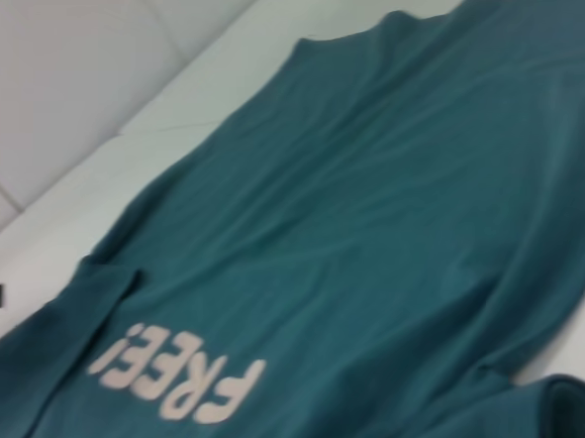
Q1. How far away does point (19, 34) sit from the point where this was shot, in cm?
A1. 89.0 centimeters

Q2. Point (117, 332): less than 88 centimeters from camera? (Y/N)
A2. Y

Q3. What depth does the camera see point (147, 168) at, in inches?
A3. 30.6 inches

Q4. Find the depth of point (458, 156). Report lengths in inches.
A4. 17.4 inches

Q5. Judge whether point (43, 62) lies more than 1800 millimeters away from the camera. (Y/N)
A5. N

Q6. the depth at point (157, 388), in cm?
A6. 41.3 centimeters

